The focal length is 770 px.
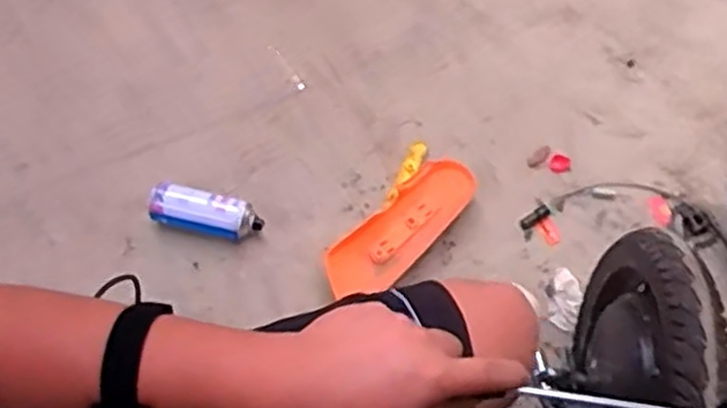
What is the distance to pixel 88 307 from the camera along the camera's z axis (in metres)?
0.472

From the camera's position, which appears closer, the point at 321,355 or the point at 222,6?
the point at 321,355

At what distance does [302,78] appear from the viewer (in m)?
1.484

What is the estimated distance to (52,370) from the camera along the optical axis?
0.449 m

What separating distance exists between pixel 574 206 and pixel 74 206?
892mm

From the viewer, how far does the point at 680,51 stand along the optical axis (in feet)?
5.135

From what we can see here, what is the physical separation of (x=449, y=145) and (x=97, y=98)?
2.149 feet

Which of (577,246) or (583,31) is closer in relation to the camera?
(577,246)

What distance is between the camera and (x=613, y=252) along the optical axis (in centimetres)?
105.6

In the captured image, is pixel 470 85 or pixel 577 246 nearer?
pixel 577 246

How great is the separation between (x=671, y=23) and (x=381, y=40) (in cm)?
60.7

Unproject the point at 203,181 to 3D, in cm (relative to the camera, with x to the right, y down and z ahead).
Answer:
(-28.9, -4.1, 139.7)

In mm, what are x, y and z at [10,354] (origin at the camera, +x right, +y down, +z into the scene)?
(-203, 87, 446)

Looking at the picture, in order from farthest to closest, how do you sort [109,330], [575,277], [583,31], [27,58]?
1. [583,31]
2. [27,58]
3. [575,277]
4. [109,330]

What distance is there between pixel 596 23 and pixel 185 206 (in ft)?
3.026

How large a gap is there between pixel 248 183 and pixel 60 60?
0.433 m

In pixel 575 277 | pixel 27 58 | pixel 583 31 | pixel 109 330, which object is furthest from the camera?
pixel 583 31

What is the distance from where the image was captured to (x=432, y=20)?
63.45 inches

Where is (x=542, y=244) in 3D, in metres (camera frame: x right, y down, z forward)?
(0.311, 0.071, 1.338)

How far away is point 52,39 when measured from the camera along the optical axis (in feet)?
4.829

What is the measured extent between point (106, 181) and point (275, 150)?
0.307 metres

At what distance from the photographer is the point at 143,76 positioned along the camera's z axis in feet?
4.778

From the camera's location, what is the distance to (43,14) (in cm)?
149.8
